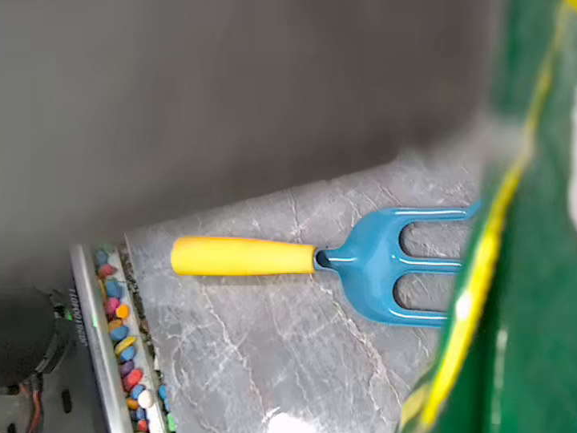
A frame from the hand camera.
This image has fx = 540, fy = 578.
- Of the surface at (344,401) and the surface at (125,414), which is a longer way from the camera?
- The surface at (125,414)
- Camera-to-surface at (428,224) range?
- Roughly 32.9 cm
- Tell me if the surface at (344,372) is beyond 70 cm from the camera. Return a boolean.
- False
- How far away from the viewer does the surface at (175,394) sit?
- Roughly 37.1 cm
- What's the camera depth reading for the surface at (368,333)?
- Roughly 32.7 cm
